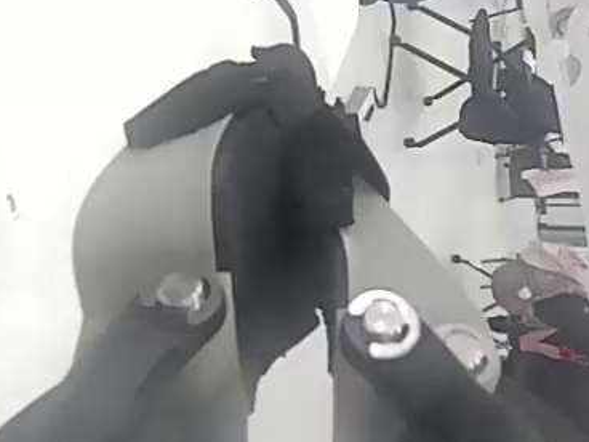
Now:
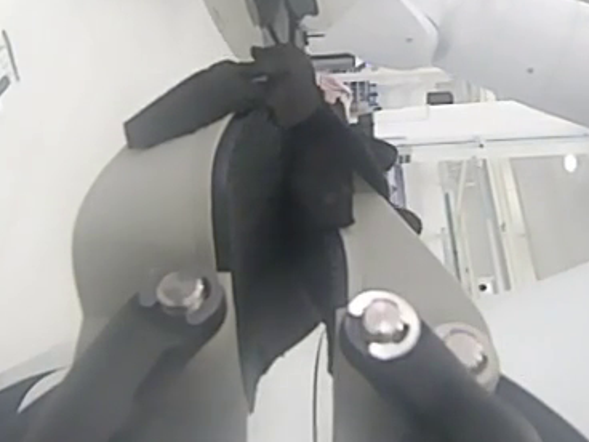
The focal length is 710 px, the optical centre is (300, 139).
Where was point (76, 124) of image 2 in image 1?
hidden
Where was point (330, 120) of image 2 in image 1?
on the gripper
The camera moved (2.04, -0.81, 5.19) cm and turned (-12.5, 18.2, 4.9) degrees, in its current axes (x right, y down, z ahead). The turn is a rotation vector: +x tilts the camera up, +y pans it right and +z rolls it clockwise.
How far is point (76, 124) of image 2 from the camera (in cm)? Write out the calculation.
Same point in image 1: hidden, so can't triangulate
Estimated depth ≈ 223.2 cm
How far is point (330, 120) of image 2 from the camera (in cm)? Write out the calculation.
Same point in image 1: it moves with the camera, so can't triangulate
Estimated depth ≈ 13.0 cm
